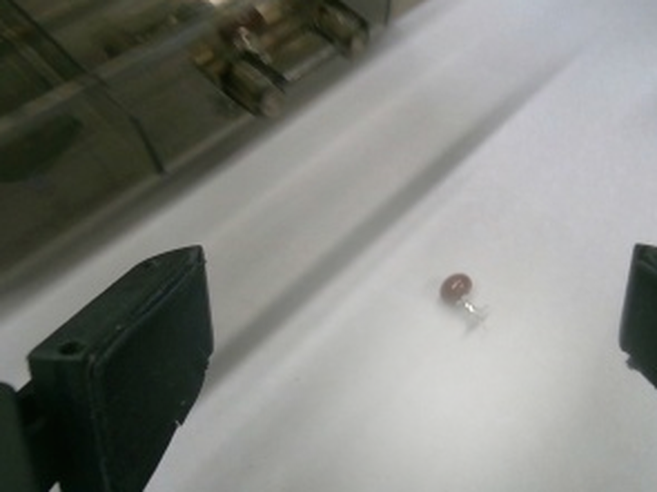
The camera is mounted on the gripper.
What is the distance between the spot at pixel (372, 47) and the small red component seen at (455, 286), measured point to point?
about 13.2 cm
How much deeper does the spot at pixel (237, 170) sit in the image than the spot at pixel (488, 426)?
about 5.1 cm
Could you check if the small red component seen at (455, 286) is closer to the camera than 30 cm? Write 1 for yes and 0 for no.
1
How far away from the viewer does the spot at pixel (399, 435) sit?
about 14.4 cm
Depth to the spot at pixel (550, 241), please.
about 17.5 cm
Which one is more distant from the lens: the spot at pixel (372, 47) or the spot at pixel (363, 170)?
the spot at pixel (372, 47)
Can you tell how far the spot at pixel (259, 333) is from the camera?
about 16.2 cm
